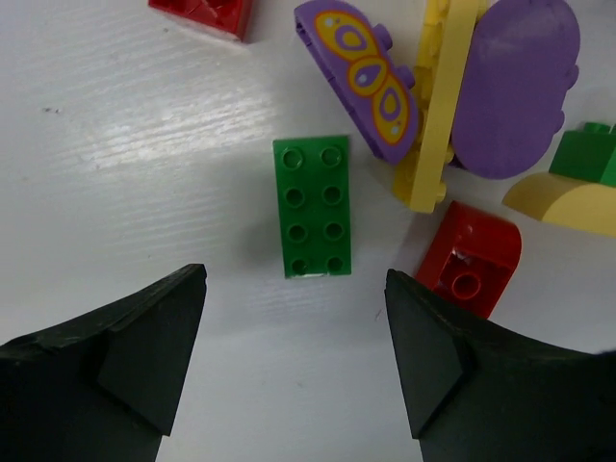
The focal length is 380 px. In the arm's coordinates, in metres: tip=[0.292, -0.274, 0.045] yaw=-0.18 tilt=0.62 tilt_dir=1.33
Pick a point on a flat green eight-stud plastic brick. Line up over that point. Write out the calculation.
Flat green eight-stud plastic brick: at (311, 206)
Where the gripper would land: (292, 257)
Offset right in the image ≈ 0.008 m
Offset up in the image ≈ 0.024 m
Image right, in the arm's axes = (cos(yaw), sin(yaw)) = (cos(-0.18), sin(-0.18)) = (0.984, -0.179)
Image up, in the arm's axes = (-sin(yaw), cos(yaw)) = (0.179, 0.984)
Move = offset right · image right + offset up · image up = 0.008 · (0.984, -0.179) + 0.024 · (0.179, 0.984) = (0.012, 0.022) m
New position = tip + move = (0.292, -0.274) + (0.012, 0.022) = (0.304, -0.252) m
Distance to move = √(0.012² + 0.022²) = 0.025 m
Lined up before moving (within 0.02 m)? 0.025 ≥ 0.02, so no
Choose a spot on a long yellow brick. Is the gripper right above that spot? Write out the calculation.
Long yellow brick: at (438, 115)
Where the gripper would land: (292, 257)
Offset right in the image ≈ 0.052 m
Offset up in the image ≈ 0.061 m
Image right, in the arm's axes = (cos(yaw), sin(yaw)) = (cos(-0.18), sin(-0.18)) = (0.984, -0.179)
Image up, in the arm's axes = (-sin(yaw), cos(yaw)) = (0.179, 0.984)
Move = offset right · image right + offset up · image up = 0.052 · (0.984, -0.179) + 0.061 · (0.179, 0.984) = (0.062, 0.051) m
New position = tip + move = (0.292, -0.274) + (0.062, 0.051) = (0.354, -0.223) m
Distance to move = √(0.062² + 0.051²) = 0.080 m
Lined up (within 0.02 m)? 0.080 ≥ 0.02, so no
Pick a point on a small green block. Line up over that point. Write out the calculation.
Small green block: at (589, 154)
Where the gripper would land: (292, 257)
Offset right in the image ≈ 0.119 m
Offset up in the image ≈ 0.048 m
Image right, in the arm's axes = (cos(yaw), sin(yaw)) = (cos(-0.18), sin(-0.18)) = (0.984, -0.179)
Image up, in the arm's axes = (-sin(yaw), cos(yaw)) = (0.179, 0.984)
Move = offset right · image right + offset up · image up = 0.119 · (0.984, -0.179) + 0.048 · (0.179, 0.984) = (0.126, 0.026) m
New position = tip + move = (0.292, -0.274) + (0.126, 0.026) = (0.418, -0.248) m
Distance to move = √(0.126² + 0.026²) = 0.129 m
Lined up before moving (within 0.02 m)? 0.129 ≥ 0.02, so no
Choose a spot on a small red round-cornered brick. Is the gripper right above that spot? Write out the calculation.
Small red round-cornered brick: at (469, 260)
Where the gripper would land: (292, 257)
Offset right in the image ≈ 0.077 m
Offset up in the image ≈ 0.002 m
Image right, in the arm's axes = (cos(yaw), sin(yaw)) = (cos(-0.18), sin(-0.18)) = (0.984, -0.179)
Image up, in the arm's axes = (-sin(yaw), cos(yaw)) = (0.179, 0.984)
Move = offset right · image right + offset up · image up = 0.077 · (0.984, -0.179) + 0.002 · (0.179, 0.984) = (0.076, -0.012) m
New position = tip + move = (0.292, -0.274) + (0.076, -0.012) = (0.368, -0.286) m
Distance to move = √(0.076² + (-0.012)²) = 0.077 m
Lined up (within 0.02 m)? 0.077 ≥ 0.02, so no
